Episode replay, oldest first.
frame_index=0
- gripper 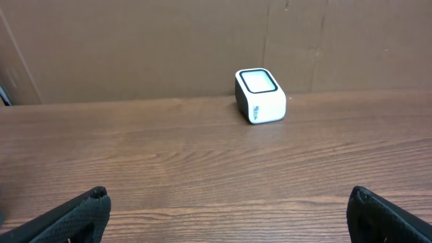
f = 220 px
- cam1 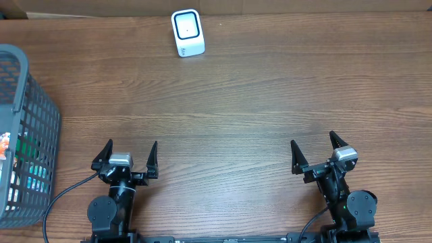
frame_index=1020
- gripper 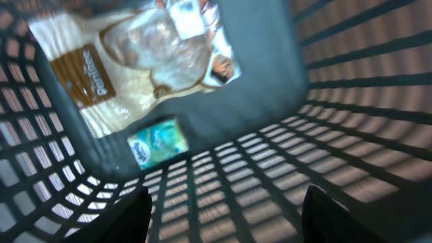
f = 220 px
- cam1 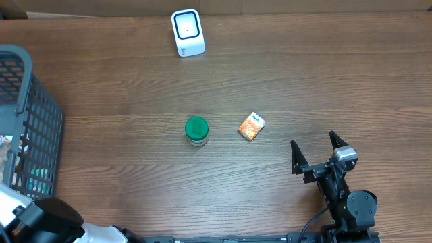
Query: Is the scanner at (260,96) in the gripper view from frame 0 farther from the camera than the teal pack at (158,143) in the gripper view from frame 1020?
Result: Yes.
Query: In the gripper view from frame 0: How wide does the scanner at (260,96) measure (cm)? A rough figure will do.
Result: Around 11 cm.
